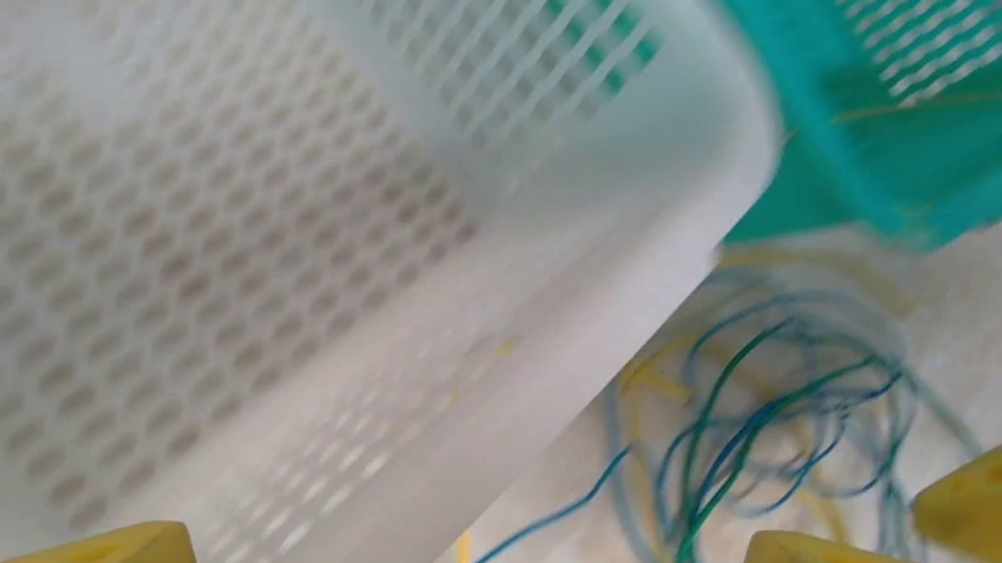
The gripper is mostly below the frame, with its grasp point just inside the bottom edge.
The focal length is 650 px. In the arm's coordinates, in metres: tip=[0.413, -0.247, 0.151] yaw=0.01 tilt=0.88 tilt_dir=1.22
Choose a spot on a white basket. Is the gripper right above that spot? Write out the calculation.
White basket: at (278, 252)
Going straight down, the gripper lands at: (414, 559)
Offset right in the image: about -0.021 m
Offset up in the image: about 0.100 m
Image right, in the arm's axes = (cos(yaw), sin(yaw)) = (cos(0.01), sin(0.01)) = (1.000, 0.010)
Image up, in the arm's axes = (-sin(yaw), cos(yaw)) = (-0.010, 1.000)
Move = offset right * image right + offset up * image up = -0.021 * (1.000, 0.010) + 0.100 * (-0.010, 1.000) = (-0.022, 0.100) m
Target = tip + move = (0.413, -0.247) + (-0.022, 0.100) = (0.391, -0.147) m
Distance to move = sqrt((-0.022)^2 + 0.100^2) = 0.102 m
Lined up (within 0.02 m)? 0.102 >= 0.02, so no
